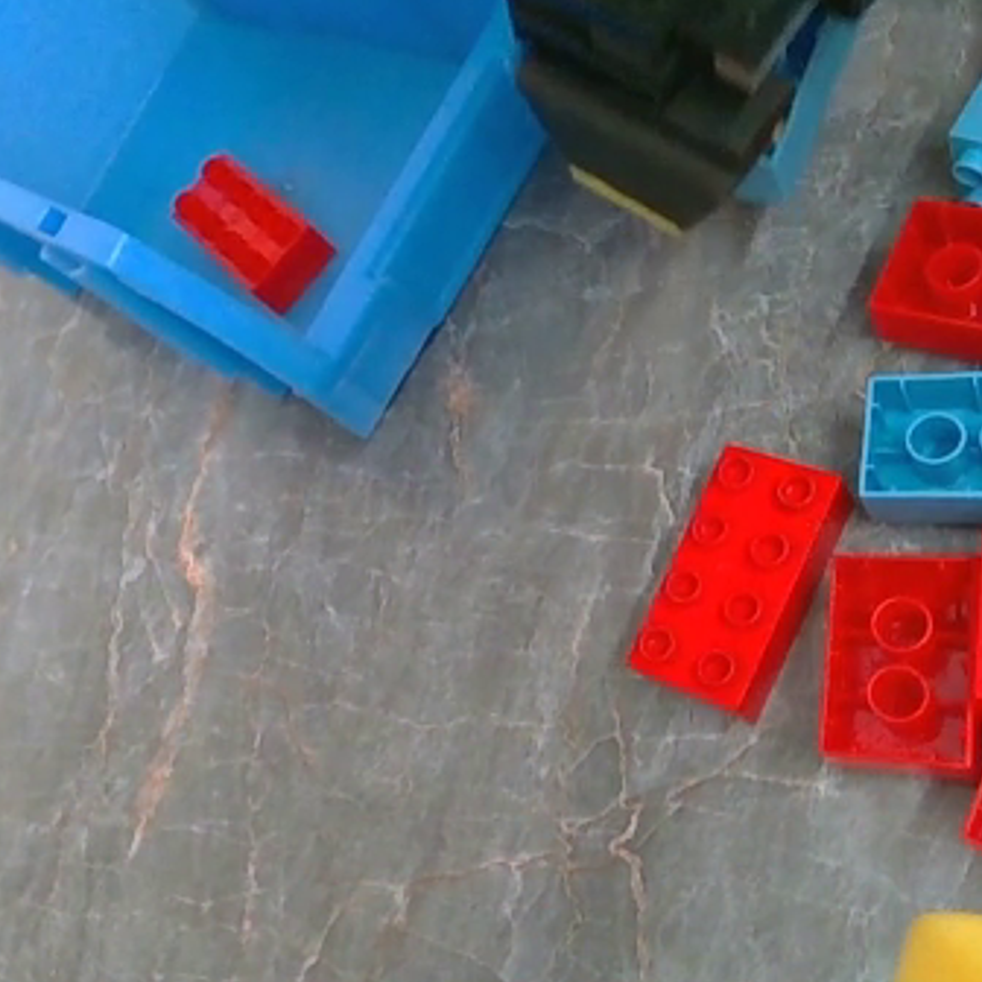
Q1. Sweeping across the picture rightward, which of the red lego seen at (732, 600) or the light blue brick seen at (977, 445) gets touched first?
A1. the red lego

Q2. Splitting the image down the middle, would the left piece hold less or more of the red lego seen at (732, 600) than the right piece?
A2. less

